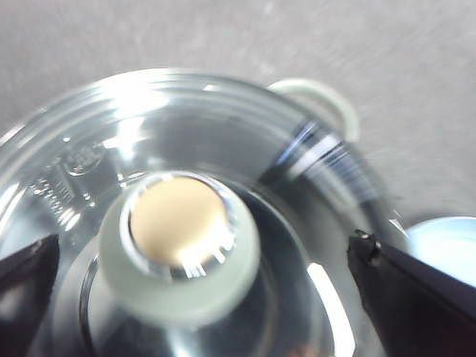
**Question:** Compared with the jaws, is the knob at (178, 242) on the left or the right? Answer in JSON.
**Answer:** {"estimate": "left"}

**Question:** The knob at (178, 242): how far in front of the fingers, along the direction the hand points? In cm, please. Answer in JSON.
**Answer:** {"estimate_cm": 3.2}

